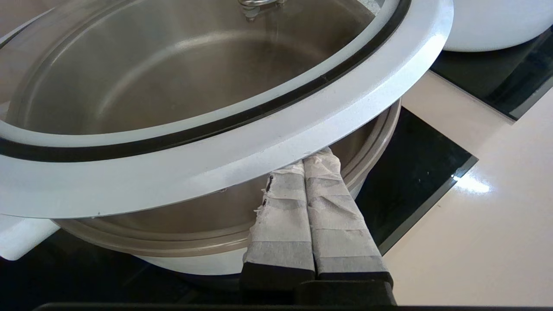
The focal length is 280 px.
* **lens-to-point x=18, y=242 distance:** 18.7cm.
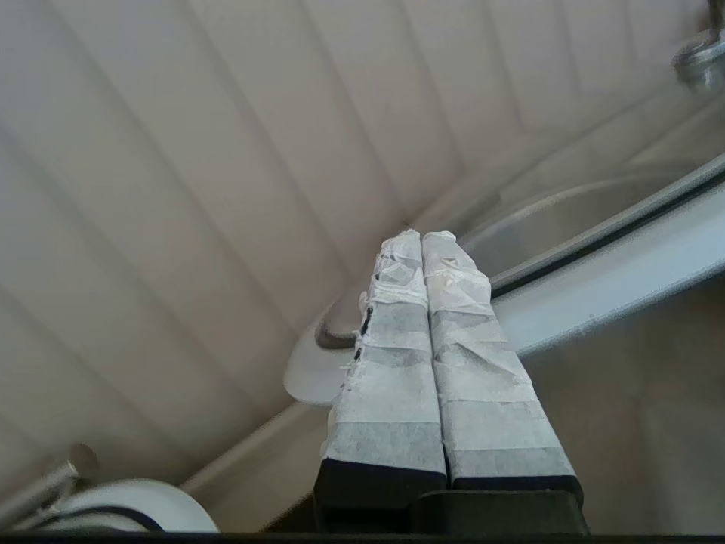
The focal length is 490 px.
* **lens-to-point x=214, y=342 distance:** 42.0cm.
